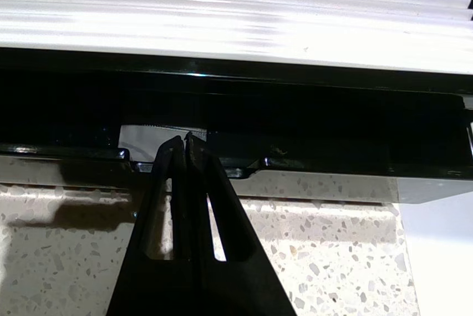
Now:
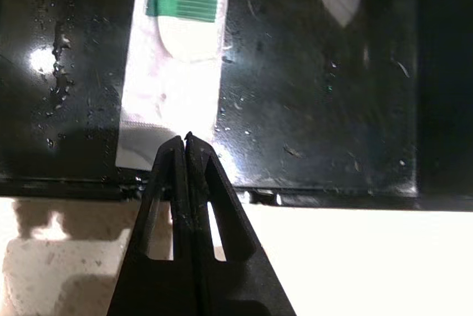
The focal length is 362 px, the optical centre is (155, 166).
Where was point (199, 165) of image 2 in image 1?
on the gripper
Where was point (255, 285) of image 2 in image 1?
on the gripper
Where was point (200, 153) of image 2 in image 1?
on the gripper
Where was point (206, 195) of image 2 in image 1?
on the gripper
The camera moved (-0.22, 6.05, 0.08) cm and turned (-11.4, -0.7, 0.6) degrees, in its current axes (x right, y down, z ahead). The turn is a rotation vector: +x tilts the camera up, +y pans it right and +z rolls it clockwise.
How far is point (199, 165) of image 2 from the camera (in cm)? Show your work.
Match in image 1: it moves with the camera, so can't triangulate
Depth by eye: about 11.5 cm
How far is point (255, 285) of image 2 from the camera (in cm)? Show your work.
Match in image 1: it moves with the camera, so can't triangulate
Depth by eye: about 7.5 cm
